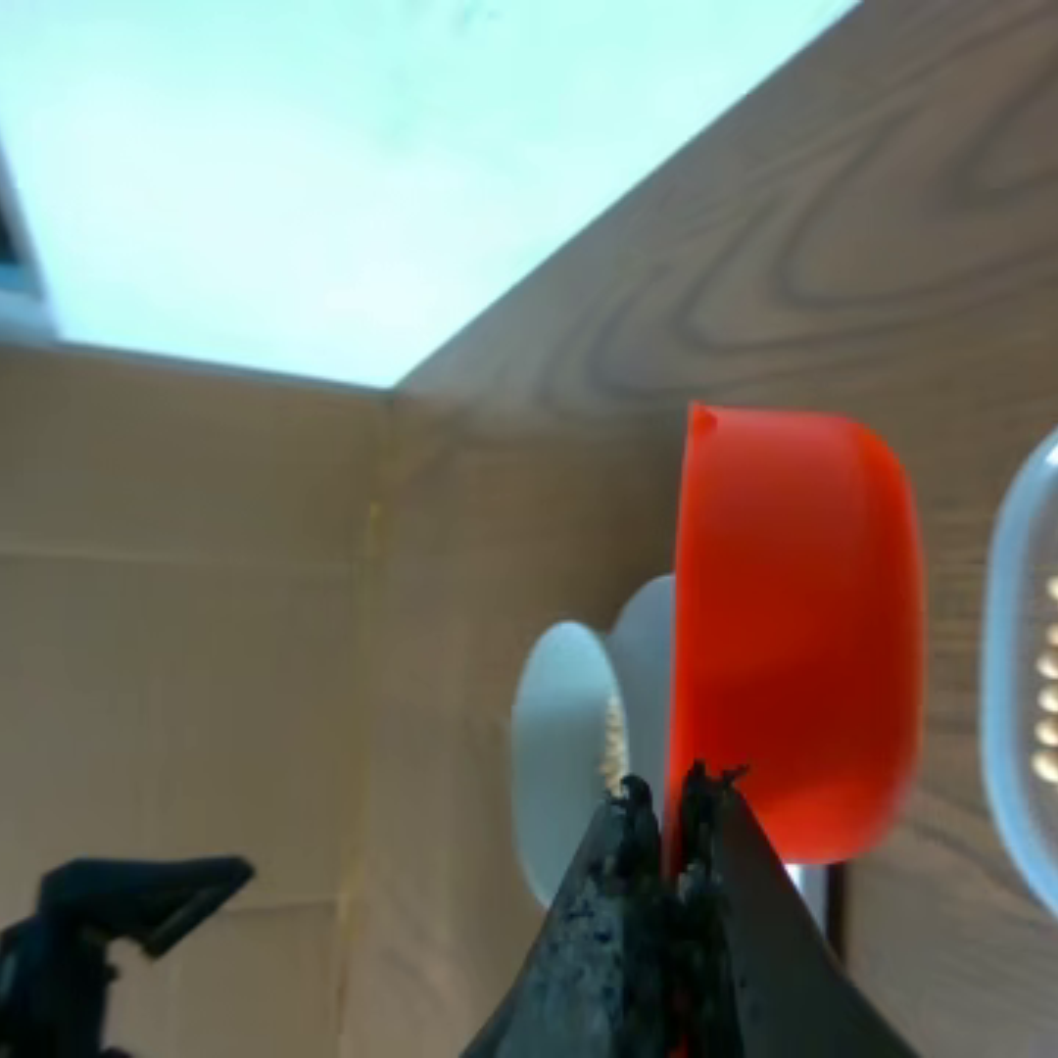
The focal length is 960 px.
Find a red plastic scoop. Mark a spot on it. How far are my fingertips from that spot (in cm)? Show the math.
Where the fingertips would meet: at (641, 874), depth ≈ 9.5 cm
Red plastic scoop: at (800, 545), depth ≈ 11.4 cm
Forward = object depth − fingertip depth = 11.4 − 9.5 = 1.9 cm
Right of the fingertips ≈ 1.9 cm
Down from the fingertips ≈ -3.2 cm
Distance = √(forward² + right² + down²) = √(1.9² + 1.9² + (-3.2)²) = 4.2 cm
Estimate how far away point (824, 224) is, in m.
0.411
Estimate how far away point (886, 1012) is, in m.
0.336
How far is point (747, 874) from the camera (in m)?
0.074
